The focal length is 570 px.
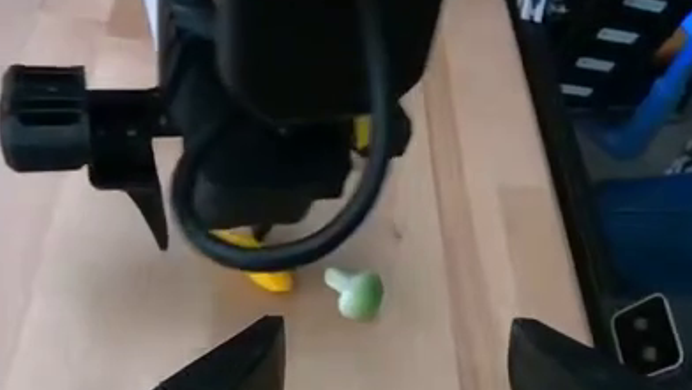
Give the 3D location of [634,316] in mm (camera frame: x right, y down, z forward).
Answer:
(170, 72, 335)

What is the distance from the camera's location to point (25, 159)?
8.80 inches

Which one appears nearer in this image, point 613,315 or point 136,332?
point 136,332

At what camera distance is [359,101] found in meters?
0.167

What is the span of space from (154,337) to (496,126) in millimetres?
295

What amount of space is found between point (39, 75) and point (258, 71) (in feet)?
0.452

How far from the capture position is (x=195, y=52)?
22.6 centimetres

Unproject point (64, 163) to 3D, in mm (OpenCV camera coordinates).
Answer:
(-115, -13, 231)

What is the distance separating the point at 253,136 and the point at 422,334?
7.13 inches

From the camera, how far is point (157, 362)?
288 mm

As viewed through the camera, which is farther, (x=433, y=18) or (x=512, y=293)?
(x=512, y=293)

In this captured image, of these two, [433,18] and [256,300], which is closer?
[433,18]

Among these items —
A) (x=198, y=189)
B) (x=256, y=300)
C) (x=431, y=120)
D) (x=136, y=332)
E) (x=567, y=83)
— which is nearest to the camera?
(x=198, y=189)

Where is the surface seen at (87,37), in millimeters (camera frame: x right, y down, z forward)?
(-182, -110, 406)

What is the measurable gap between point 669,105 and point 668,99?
0.066 ft

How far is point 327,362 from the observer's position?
30.9cm

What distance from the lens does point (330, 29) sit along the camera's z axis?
152 mm

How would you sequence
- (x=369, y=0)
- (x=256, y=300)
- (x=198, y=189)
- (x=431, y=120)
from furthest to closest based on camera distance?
(x=431, y=120), (x=256, y=300), (x=198, y=189), (x=369, y=0)

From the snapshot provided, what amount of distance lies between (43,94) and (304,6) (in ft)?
0.452

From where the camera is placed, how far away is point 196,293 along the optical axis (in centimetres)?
31.5

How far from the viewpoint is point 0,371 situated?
26.8 centimetres

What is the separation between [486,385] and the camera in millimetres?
322
